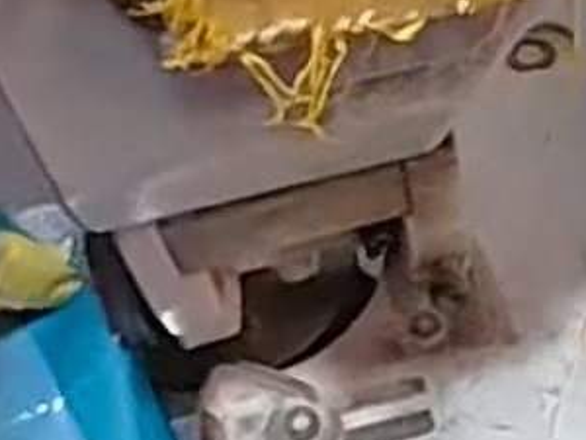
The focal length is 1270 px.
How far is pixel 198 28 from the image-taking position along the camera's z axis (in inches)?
7.17

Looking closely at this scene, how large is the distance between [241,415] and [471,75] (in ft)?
0.412

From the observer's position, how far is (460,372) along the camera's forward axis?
0.309 m

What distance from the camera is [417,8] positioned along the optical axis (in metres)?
0.186

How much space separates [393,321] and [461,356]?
2.0cm

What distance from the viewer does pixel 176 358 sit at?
324 mm

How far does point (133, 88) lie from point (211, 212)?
0.046m

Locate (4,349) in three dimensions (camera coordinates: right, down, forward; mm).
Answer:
(-72, 33, 338)

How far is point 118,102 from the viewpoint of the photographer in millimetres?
216

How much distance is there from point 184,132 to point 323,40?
4.7cm

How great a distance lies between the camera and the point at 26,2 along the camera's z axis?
0.640ft

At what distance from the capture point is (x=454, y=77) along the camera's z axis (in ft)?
0.718

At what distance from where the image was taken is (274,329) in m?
0.335

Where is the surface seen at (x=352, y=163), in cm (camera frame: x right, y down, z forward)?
(1.1, -1.1, 24.3)

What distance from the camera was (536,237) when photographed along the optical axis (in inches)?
12.87

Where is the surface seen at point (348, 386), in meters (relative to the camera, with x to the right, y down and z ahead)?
(0.014, 0.040, 0.310)

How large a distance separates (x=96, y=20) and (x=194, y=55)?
23mm
